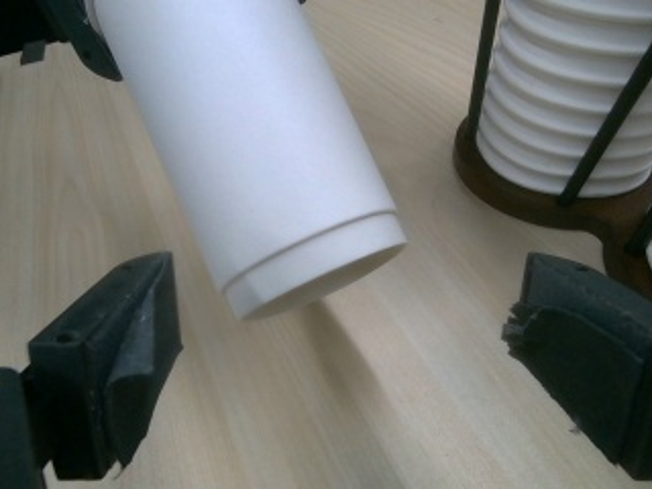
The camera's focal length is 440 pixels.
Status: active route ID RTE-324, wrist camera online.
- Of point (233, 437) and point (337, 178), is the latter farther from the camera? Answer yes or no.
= no
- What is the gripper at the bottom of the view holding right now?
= Nothing; its fingers are open.
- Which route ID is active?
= The active route ID is RTE-324.
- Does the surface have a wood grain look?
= Yes, it does.
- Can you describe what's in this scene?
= A smooth white cylinder is tilted above a pale surface with a wood grain, casting a shadow below it. Two dark, worn gripper fingers come in from the left and right edges. At the upper right, stacked white ribbed items stand in a holder with a dark brown base and dark rods.
